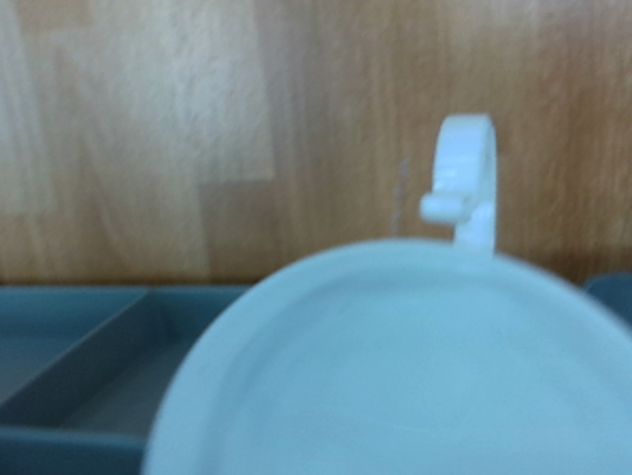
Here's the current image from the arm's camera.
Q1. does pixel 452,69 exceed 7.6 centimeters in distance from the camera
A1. Yes.

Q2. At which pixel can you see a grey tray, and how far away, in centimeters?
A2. 54,365, 16.4 centimeters

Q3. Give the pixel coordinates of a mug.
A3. 371,382

